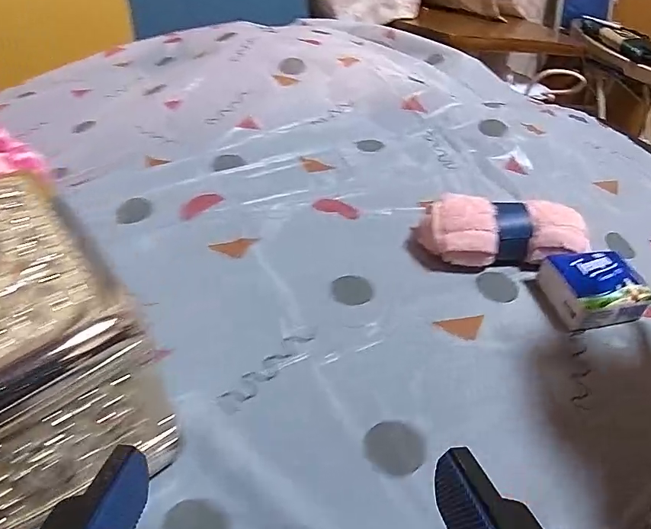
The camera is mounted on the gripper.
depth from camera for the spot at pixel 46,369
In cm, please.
12.5 centimeters

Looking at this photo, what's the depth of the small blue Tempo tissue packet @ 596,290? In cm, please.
26.4 centimeters

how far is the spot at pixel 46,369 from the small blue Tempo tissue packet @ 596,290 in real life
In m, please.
0.296 meters

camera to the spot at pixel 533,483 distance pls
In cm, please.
18.9 centimeters

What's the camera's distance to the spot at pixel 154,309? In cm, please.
27.6 centimeters

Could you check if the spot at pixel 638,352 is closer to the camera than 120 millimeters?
No

